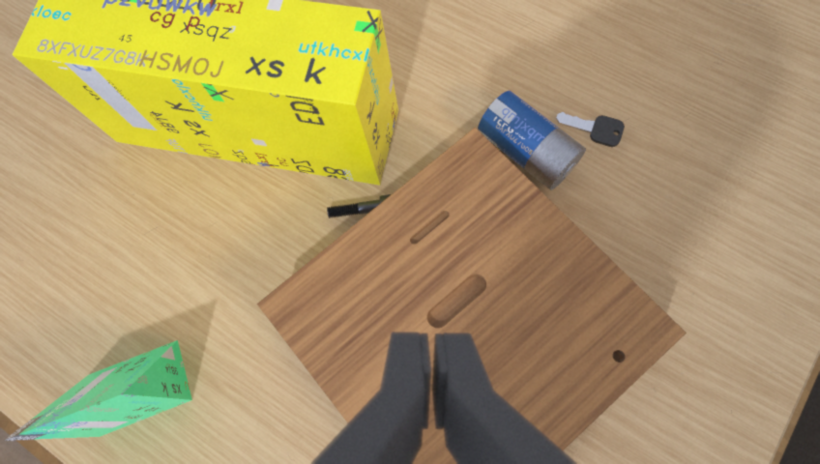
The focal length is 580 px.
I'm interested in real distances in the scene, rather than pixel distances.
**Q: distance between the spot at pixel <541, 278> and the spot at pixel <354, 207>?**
12.9 cm

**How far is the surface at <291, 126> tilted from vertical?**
0 degrees

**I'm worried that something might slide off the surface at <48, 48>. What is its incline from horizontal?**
0 degrees

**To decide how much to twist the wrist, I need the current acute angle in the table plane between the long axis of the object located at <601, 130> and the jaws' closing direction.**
20 degrees

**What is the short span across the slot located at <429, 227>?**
0.5 cm

